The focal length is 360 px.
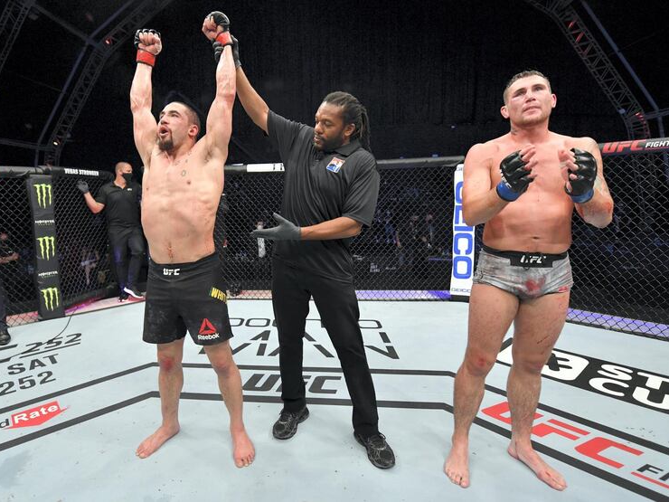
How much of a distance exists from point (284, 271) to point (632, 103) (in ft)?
36.4

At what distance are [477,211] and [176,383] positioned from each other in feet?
5.31

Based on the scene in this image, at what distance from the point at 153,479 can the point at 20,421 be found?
1051mm

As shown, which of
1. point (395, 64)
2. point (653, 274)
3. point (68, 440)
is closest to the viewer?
point (68, 440)

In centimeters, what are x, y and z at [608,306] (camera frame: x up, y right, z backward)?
(-63, 312, -420)

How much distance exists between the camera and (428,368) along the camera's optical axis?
2618 mm

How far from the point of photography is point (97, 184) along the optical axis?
15.8ft

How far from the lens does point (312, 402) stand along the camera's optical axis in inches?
86.5

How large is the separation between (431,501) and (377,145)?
1056 centimetres

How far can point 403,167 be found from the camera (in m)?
4.20

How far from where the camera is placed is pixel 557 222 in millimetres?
1485

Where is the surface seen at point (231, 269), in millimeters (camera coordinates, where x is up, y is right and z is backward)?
(-274, -1493, -5248)

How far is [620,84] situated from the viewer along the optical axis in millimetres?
8939

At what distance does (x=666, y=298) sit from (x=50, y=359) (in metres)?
6.34

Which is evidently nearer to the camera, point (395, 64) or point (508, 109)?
point (508, 109)

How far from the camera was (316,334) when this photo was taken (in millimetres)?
3255

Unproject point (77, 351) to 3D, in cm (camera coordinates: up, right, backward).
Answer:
(-82, -211, -293)

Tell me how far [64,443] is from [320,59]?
417 inches

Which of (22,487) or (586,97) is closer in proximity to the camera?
(22,487)

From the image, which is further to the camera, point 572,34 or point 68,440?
point 572,34

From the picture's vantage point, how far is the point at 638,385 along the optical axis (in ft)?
7.88

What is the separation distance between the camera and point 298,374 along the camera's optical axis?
1.93 meters

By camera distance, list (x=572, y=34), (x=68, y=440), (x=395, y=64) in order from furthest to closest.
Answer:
1. (x=395, y=64)
2. (x=572, y=34)
3. (x=68, y=440)
